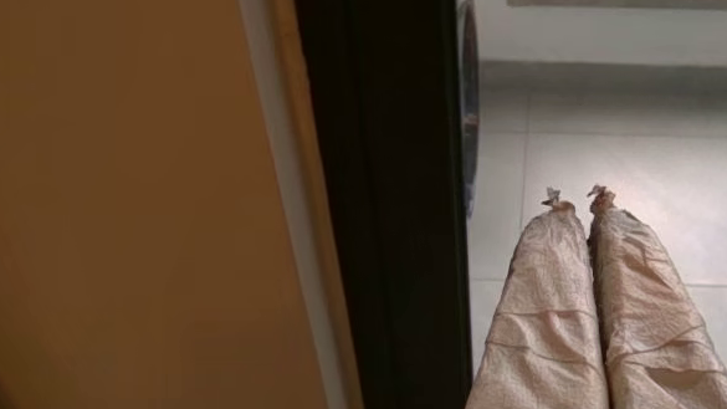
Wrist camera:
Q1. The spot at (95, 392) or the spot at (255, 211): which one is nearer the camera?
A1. the spot at (255, 211)

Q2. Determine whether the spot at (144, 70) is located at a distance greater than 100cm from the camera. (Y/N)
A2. N

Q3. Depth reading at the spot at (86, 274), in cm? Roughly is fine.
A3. around 61cm

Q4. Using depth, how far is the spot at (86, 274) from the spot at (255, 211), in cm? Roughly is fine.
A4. around 14cm

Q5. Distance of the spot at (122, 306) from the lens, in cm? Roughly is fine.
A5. around 63cm

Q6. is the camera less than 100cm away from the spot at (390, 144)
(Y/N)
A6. Y

